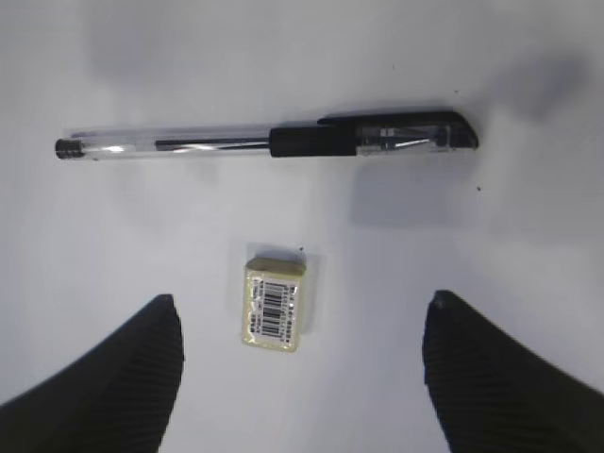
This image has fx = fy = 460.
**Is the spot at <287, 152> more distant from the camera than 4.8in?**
Yep.

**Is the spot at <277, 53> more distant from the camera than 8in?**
Nope.

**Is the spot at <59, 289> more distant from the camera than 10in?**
Nope.

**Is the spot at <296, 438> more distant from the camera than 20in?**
Nope.

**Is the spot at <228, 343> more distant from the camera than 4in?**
Yep.

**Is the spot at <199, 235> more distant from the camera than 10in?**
Nope.

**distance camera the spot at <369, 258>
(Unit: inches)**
Its depth is about 6.8in.

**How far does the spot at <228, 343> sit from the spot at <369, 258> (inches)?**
Somewhere around 2.8in.

